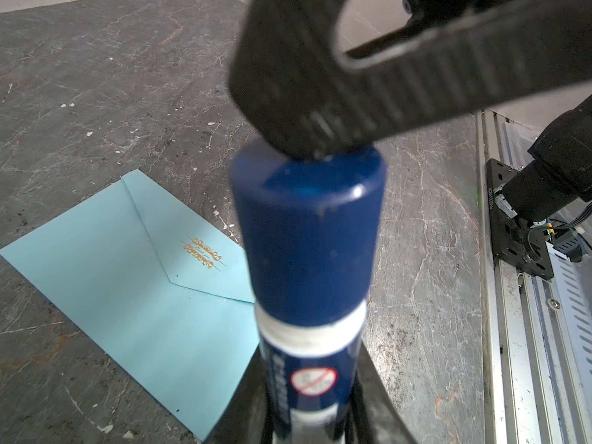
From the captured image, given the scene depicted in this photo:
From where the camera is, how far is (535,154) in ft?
0.914

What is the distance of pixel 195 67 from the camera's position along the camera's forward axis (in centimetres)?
38.0

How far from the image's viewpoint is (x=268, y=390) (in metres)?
0.068

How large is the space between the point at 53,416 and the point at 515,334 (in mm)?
369

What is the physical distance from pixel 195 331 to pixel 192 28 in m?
0.492

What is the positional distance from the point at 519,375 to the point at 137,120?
462mm

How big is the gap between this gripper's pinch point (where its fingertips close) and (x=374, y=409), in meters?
0.035

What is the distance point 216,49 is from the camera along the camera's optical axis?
1.396 ft

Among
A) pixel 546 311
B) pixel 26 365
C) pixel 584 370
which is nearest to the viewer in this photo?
pixel 26 365

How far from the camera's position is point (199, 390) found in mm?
173

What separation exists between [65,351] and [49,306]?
0.034m

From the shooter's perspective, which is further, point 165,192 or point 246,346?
point 165,192

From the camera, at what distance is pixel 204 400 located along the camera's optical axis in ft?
0.560

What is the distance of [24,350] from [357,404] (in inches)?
8.38

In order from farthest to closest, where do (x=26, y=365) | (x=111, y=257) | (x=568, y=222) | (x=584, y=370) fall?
(x=568, y=222) > (x=584, y=370) > (x=111, y=257) > (x=26, y=365)

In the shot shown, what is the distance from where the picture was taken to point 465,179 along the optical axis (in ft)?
1.189

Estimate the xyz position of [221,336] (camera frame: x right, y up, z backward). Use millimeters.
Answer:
(-54, -78, -191)

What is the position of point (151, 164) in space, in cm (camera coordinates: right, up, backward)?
(-14.9, 5.7, -26.7)

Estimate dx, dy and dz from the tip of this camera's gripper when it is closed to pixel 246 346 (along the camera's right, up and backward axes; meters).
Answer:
(-0.041, -0.039, -0.095)

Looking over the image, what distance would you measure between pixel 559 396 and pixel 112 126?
19.95 inches

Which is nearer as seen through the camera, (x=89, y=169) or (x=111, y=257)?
(x=111, y=257)

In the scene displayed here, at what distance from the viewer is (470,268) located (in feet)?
0.894

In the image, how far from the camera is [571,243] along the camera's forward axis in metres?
0.328

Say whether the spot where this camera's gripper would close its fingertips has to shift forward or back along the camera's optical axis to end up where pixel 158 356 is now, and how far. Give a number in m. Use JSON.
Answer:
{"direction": "forward", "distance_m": 0.083}

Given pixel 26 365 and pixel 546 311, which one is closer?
pixel 26 365

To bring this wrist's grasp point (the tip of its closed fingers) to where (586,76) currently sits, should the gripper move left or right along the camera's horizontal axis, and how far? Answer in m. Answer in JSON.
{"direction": "right", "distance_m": 0.030}

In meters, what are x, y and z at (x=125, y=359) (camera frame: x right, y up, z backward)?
(-0.111, -0.084, -0.175)
